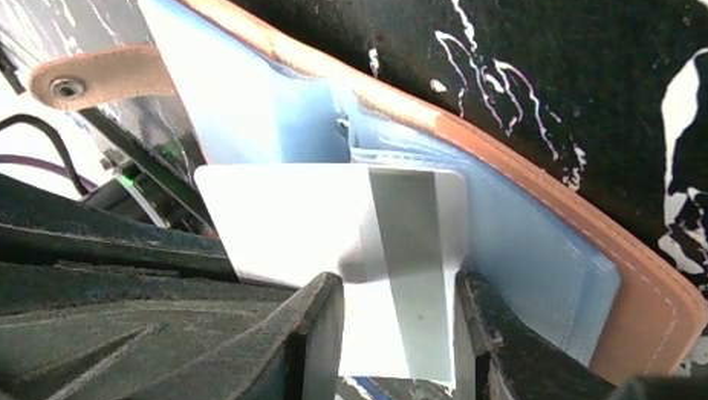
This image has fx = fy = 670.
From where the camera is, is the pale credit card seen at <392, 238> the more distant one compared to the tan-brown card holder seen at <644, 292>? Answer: yes
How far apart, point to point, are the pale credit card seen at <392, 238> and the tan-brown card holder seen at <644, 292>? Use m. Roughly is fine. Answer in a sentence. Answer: The distance from the pale credit card seen at <392, 238> to the tan-brown card holder seen at <644, 292> is 0.06 m.
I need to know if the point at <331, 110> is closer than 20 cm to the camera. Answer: yes
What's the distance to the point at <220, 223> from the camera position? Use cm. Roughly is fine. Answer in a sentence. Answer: The camera sees the point at <220, 223> at a depth of 15 cm.
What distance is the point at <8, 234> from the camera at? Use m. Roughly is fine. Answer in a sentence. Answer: The camera is separated from the point at <8, 234> by 0.14 m.
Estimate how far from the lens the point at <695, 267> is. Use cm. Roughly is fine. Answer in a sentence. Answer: The camera is separated from the point at <695, 267> by 10 cm.
